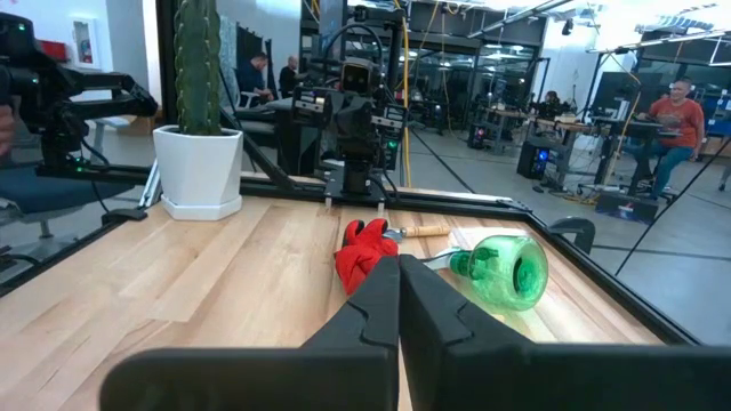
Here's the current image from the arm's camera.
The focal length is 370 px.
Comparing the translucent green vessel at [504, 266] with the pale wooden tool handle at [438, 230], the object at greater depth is the pale wooden tool handle.
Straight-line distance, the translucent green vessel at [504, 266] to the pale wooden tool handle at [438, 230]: 0.246 m.
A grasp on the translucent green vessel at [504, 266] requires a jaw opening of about 0.090 m.
